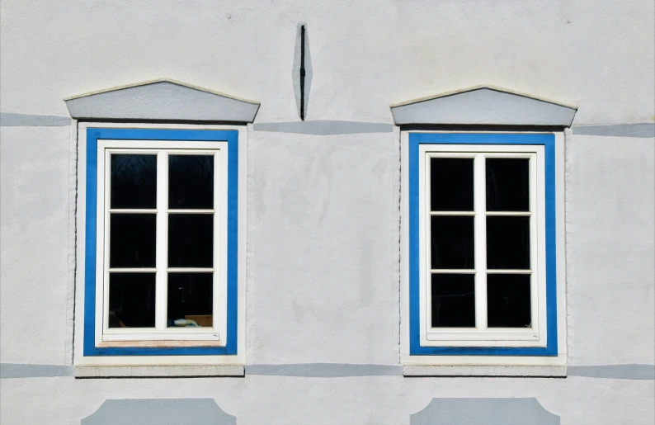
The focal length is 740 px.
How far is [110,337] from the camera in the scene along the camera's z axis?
16.7 ft

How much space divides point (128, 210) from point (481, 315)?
2.56 metres

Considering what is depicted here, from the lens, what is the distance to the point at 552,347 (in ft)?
16.9

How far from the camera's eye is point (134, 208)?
16.9ft

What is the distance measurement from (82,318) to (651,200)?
404 cm

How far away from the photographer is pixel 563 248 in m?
5.15

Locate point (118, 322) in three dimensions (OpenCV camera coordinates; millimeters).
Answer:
(-1459, 765, 5133)

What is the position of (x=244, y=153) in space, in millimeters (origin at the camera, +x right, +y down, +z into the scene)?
(-575, -412, 5105)

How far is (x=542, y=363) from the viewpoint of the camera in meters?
5.14

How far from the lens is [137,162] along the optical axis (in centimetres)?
513

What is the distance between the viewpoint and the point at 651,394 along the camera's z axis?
5.12 meters

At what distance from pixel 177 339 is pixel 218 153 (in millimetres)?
1318

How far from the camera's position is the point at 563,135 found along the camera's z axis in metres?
5.19

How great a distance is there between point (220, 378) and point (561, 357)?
2.37 m

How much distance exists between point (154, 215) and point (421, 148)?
6.34 ft

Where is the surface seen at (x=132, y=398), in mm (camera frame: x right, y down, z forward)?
(-1326, 1261, 5000)

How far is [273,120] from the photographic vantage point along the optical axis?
511 centimetres

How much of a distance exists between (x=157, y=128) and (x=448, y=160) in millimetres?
2046
